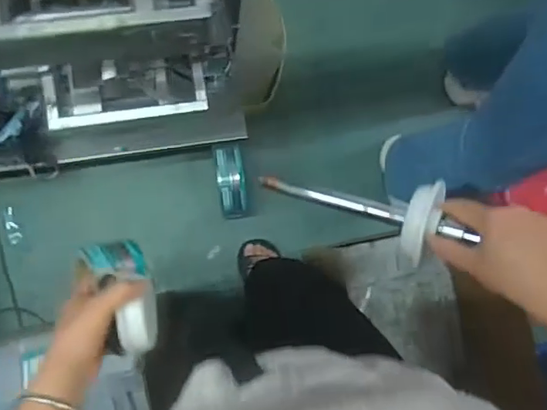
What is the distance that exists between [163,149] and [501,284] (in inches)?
37.25

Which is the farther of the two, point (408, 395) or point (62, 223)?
point (62, 223)

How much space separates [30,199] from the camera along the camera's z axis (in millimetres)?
1325

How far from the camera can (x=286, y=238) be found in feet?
4.358

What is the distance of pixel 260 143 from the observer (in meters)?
1.774

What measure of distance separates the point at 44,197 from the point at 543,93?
1171mm

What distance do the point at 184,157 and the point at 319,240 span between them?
495 millimetres

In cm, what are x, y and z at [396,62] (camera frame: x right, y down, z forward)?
(37.3, -43.0, 156.0)

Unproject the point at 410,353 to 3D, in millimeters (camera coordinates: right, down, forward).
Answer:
(317, 345, 1198)

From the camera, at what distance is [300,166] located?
1762mm

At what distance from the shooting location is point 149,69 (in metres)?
0.764

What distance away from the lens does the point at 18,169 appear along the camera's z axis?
110.4 centimetres

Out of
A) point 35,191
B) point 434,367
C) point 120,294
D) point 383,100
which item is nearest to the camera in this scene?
point 120,294

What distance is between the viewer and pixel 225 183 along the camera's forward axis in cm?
118.9

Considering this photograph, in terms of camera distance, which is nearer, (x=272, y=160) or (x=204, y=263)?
(x=204, y=263)

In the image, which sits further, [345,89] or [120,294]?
[345,89]

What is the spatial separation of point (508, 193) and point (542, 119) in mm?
486

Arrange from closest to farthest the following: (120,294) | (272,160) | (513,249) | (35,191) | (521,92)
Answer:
(513,249)
(120,294)
(521,92)
(35,191)
(272,160)

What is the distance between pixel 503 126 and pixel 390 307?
52.3 cm

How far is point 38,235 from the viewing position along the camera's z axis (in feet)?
4.375

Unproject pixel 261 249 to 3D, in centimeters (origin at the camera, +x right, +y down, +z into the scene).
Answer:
(-2.9, 11.2, 130.6)

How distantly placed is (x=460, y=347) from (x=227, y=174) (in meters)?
0.675

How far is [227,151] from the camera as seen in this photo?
1.193 meters
